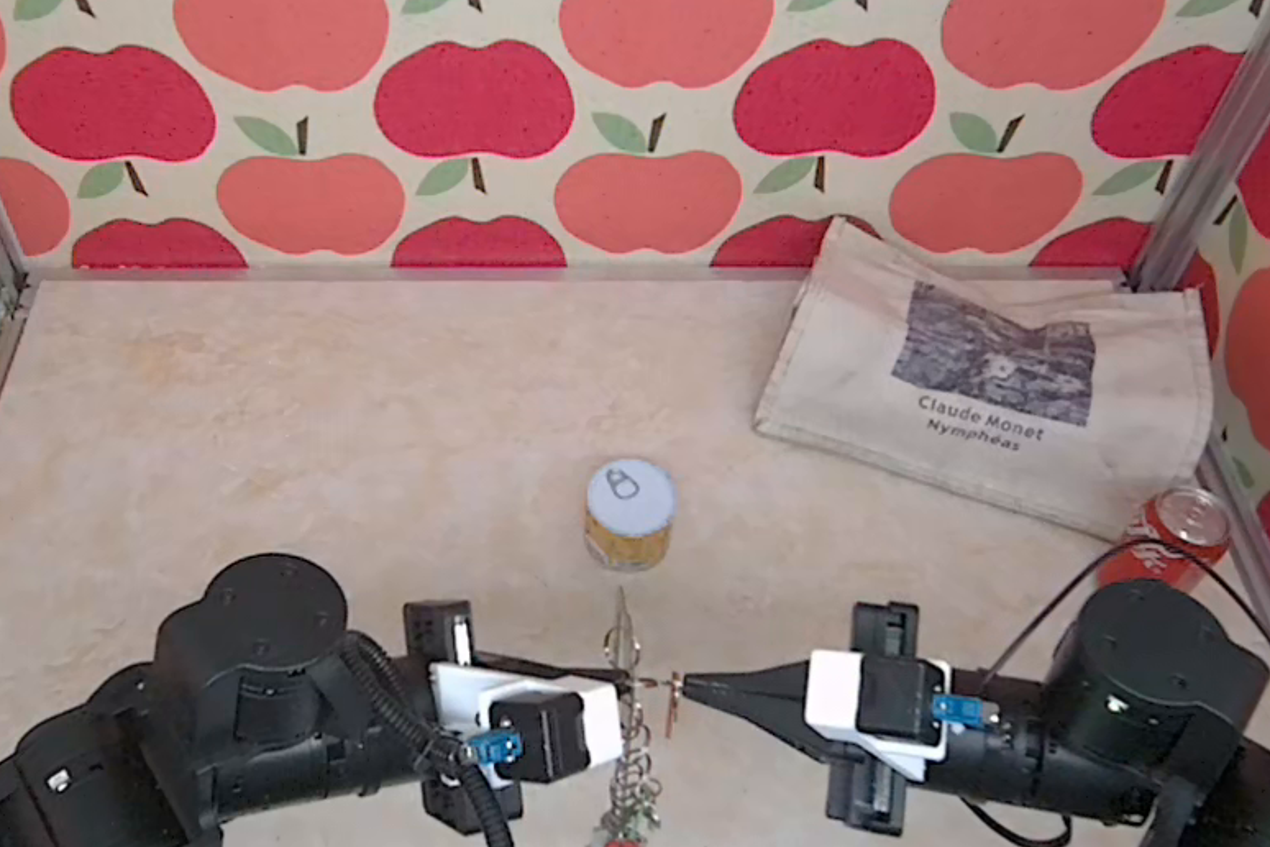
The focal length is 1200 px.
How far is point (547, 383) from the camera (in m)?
1.152
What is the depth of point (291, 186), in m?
1.208
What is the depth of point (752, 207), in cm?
122.4
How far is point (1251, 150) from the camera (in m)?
1.113
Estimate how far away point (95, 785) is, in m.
0.475
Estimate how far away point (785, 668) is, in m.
0.558
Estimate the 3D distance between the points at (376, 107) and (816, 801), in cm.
78.0
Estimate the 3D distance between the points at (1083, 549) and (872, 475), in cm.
18.4
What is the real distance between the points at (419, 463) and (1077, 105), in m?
0.703
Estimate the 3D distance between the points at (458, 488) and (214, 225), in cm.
40.1
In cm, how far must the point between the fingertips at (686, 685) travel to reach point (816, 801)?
8.2
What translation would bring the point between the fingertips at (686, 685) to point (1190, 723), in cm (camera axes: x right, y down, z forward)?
17.6, -1.5, -11.9
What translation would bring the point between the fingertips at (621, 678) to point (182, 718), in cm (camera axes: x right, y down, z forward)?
-18.1, -1.7, -13.5
